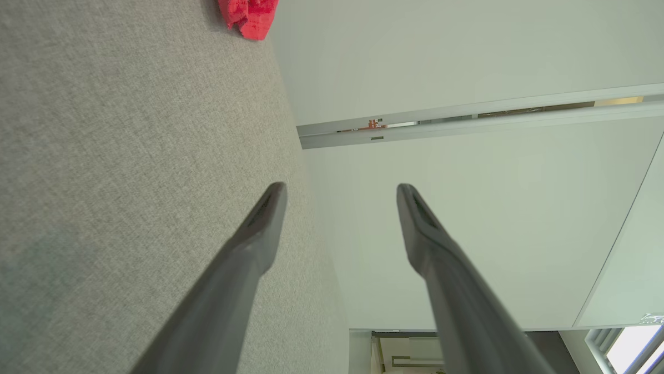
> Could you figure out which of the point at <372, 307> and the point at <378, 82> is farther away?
The point at <372, 307>.
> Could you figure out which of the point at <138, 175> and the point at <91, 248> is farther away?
The point at <138, 175>.
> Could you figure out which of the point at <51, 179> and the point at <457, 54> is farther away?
The point at <457, 54>.
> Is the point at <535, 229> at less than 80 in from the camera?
Yes.
